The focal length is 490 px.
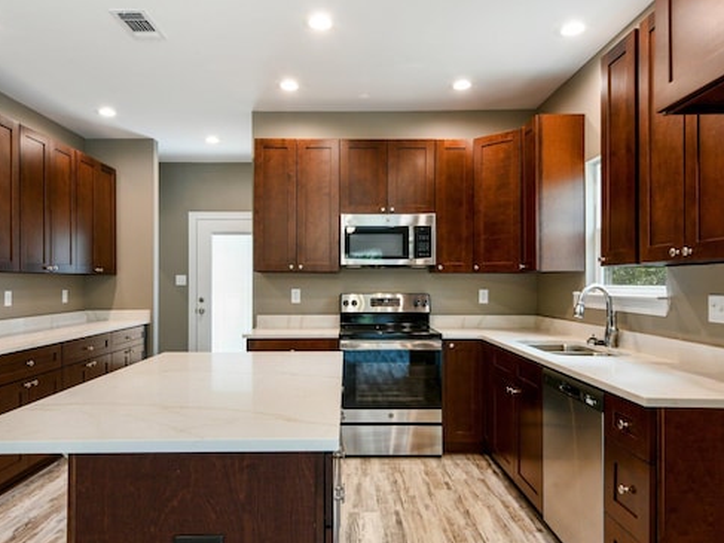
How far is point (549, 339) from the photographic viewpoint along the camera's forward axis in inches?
131

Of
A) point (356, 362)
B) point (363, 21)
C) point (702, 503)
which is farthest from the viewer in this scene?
point (356, 362)

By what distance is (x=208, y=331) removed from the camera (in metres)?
5.91

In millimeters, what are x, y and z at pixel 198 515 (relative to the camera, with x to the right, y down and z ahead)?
(-402, 599, 1188)

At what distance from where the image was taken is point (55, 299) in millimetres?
4289

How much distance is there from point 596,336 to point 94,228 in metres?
4.20

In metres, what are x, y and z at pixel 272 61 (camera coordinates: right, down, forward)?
(-0.59, -1.38, 3.25)

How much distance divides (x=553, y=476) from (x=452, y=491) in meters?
0.81

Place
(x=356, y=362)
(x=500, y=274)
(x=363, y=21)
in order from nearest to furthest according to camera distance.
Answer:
(x=363, y=21)
(x=356, y=362)
(x=500, y=274)

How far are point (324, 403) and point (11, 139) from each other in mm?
3225

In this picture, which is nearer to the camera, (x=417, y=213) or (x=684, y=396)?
(x=684, y=396)

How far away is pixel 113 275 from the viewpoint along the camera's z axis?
4.81 metres

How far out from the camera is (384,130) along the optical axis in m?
4.23

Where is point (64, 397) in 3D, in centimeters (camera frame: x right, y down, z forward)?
(-91, 39, 147)

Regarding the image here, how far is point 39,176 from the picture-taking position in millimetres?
3631

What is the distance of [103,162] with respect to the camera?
4.83 metres

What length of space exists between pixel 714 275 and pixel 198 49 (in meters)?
3.04

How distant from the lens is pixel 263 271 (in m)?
3.95

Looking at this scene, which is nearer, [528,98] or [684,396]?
[684,396]

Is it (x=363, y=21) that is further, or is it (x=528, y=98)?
(x=528, y=98)

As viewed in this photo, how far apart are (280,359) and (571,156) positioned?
2403 mm

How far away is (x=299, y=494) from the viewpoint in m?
1.19

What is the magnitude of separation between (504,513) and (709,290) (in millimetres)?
1552
